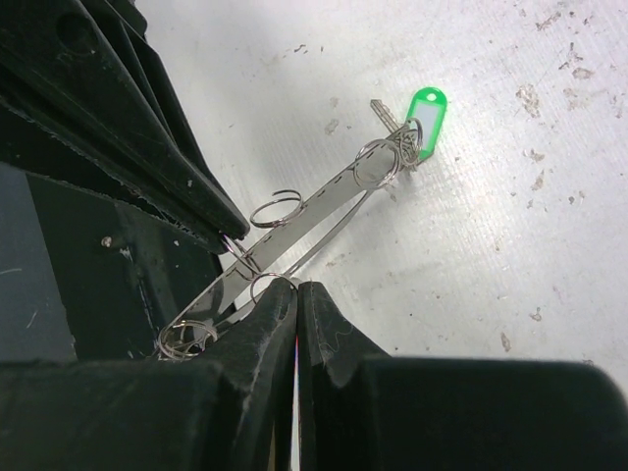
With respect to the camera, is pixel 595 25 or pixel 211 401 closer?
pixel 211 401

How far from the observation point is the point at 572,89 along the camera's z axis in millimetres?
256

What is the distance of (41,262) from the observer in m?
0.339

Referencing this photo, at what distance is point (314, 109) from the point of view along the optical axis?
0.293 m

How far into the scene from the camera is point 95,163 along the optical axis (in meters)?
0.111

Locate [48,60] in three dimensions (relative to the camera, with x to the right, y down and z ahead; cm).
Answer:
(-5.9, -3.9, 9.3)

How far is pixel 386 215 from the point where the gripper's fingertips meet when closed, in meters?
0.142

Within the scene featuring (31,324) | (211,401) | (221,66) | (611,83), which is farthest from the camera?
(31,324)

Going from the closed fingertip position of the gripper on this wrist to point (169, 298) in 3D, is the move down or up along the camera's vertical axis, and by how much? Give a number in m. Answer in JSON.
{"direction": "down", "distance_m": 0.028}

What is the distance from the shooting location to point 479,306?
0.856 feet

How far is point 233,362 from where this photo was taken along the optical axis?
2.95 inches

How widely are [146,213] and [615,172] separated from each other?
25.8cm

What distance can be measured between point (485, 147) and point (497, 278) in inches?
3.18

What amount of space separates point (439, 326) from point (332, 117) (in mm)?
153

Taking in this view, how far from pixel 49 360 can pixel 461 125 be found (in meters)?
0.353

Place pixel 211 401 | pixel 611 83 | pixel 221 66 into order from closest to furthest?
pixel 211 401
pixel 611 83
pixel 221 66

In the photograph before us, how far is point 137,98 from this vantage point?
0.357ft

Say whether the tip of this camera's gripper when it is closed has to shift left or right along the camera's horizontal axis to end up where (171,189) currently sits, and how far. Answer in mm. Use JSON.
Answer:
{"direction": "left", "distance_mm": 36}

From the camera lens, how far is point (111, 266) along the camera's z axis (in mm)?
322

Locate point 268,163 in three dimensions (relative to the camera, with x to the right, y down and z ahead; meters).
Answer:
(-0.032, -0.051, 0.299)

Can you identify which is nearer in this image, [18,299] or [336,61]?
[336,61]

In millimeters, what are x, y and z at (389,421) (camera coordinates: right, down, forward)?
(6, 14, 32)

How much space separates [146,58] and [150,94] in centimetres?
2.7

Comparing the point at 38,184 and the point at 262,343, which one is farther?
the point at 38,184

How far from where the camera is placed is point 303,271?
0.288 metres

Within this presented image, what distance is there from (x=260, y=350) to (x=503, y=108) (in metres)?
0.244

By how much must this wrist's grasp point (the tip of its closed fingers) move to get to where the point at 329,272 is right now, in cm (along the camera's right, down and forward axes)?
(1.6, 0.6, 13.5)
